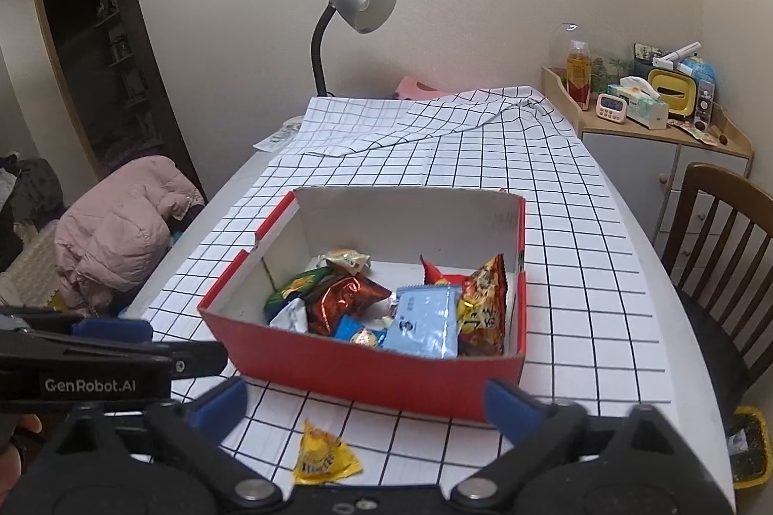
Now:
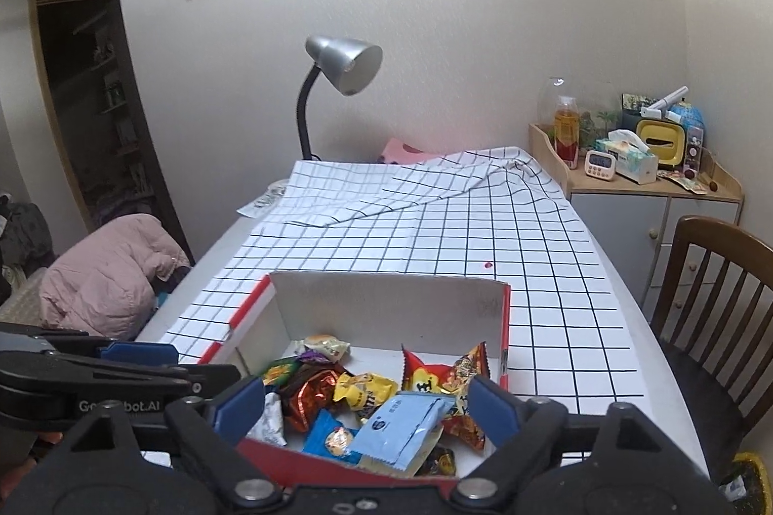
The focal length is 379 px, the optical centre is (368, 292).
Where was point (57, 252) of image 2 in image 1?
[68, 203]
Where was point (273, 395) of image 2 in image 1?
[298, 300]
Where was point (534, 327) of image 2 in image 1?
[547, 247]
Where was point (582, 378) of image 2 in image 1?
[594, 295]
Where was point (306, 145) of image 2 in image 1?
[321, 82]
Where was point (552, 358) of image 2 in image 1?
[565, 275]
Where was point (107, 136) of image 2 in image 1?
[113, 89]
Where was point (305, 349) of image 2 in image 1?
[326, 262]
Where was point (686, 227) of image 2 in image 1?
[695, 174]
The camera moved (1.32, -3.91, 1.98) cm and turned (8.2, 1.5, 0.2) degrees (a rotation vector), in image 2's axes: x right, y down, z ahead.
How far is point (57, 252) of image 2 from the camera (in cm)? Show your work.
Same point in image 1: (68, 203)
Lens distortion: too large to triangulate
Depth by eye ~ 155.9 cm
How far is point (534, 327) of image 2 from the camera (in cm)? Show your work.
Same point in image 1: (547, 247)
Lens distortion: too large to triangulate
Depth by eye ~ 45.4 cm
